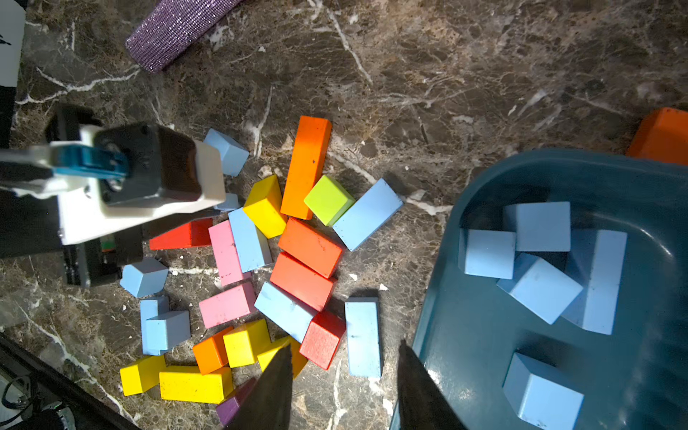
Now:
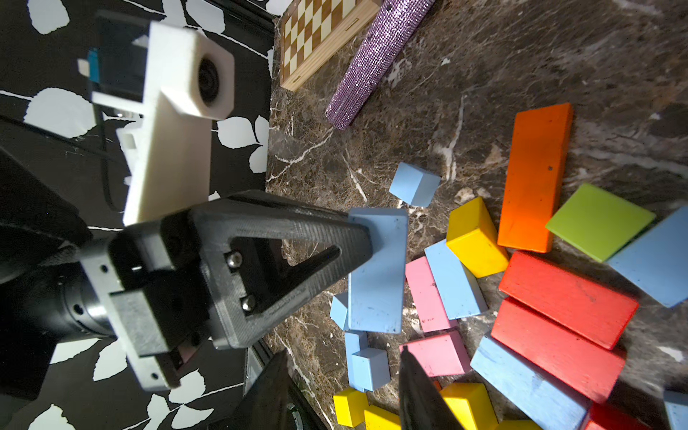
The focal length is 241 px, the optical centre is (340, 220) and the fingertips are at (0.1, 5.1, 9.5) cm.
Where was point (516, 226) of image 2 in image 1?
[292, 199]
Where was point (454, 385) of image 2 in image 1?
[244, 325]
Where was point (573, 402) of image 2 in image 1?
[308, 314]
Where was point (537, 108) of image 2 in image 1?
[313, 116]
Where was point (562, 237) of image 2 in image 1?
[311, 209]
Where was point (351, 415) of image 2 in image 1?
[141, 381]
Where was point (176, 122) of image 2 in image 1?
out of view
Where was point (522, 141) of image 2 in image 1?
[301, 137]
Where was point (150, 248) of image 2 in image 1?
out of view
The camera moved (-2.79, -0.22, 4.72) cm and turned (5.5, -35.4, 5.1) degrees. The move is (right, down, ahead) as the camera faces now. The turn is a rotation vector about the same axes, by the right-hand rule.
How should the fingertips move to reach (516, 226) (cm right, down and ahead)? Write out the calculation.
In image 1: (292, 199)
Lens distortion: small
With the camera's turn undone = (292, 199) rotated by (-5.5, 35.4, -5.1) degrees = (447, 220)
Shift in x = 447 - 516 = -69 px
Pixels from centre = 447 - 340 = 107 px
Depth = (focal length · move right - pixels from centre · move ahead) / shift = (241 · (-2.79) - 107 · 4.72) / (-69) = (-672.39 - 505.04) / (-69) = -1177.43 / (-69) = 17.1 cm
Right of the camera = (x - centre x) · depth / focal length = (516 - 340) · 17.1 / 241 = 12.5 cm
Down from the camera = (y - centre y) · depth / focal length = (226 - 220) · 17.1 / 241 = 0.4 cm
Offset = (right, down, depth) - fingertips = (12.5, 0.4, 17.1) - (0.1, 5.1, 9.5) = (12.4, -4.7, 7.6) cm
Between the fingers? no
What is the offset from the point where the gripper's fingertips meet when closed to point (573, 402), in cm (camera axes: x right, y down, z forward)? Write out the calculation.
In image 1: (308, 314)
Lens distortion: small
With the camera's turn undone = (308, 314) rotated by (-5.5, 35.4, -5.1) degrees = (482, 353)
Shift in x = 482 - 573 = -91 px
Pixels from centre = 482 - 340 = 142 px
Depth = (focal length · move right - pixels from centre · move ahead) / shift = (241 · (-2.79) - 142 · 4.72) / (-91) = (-672.39 - 670.24) / (-91) = -1342.63 / (-91) = 14.8 cm
Right of the camera ≈ 14.3 cm
Down from the camera ≈ 10.4 cm
Offset = (right, down, depth) - fingertips = (14.3, 10.4, 14.8) - (0.1, 5.1, 9.5) = (14.2, 5.3, 5.3) cm
Between the fingers? no
